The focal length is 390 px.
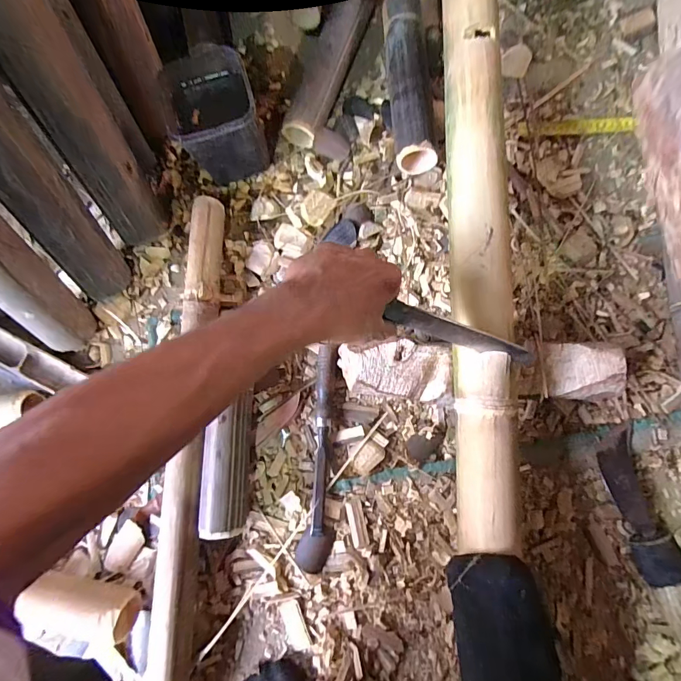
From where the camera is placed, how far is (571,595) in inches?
18.61

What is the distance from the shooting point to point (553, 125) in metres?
0.570

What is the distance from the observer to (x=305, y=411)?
1.749 feet

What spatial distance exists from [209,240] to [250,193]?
0.105 meters

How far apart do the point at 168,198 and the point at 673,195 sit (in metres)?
0.594

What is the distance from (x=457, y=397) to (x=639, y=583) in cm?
31.6

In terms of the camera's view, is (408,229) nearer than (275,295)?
No

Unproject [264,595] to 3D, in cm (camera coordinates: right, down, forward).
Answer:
(-9.6, 32.0, 49.3)

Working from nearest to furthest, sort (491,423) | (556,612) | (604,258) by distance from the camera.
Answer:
(491,423) < (556,612) < (604,258)

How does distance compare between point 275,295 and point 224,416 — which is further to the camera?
point 224,416

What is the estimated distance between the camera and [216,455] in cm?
46.9

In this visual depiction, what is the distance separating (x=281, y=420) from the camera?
53.4 cm

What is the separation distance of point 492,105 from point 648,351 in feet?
1.199

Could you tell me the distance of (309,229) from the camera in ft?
1.857

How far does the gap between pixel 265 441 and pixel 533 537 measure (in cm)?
35.8

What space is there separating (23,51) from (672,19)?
30.70 inches

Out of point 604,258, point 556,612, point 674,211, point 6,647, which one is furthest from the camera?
point 604,258

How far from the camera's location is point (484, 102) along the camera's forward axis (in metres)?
0.446

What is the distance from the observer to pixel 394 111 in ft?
1.737

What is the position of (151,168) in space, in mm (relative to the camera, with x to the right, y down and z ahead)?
(-285, -260, 594)

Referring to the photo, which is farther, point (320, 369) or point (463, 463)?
point (320, 369)

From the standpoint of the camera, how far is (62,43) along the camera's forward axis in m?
0.388

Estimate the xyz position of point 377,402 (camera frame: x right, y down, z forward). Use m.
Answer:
(0.049, 0.084, 0.532)
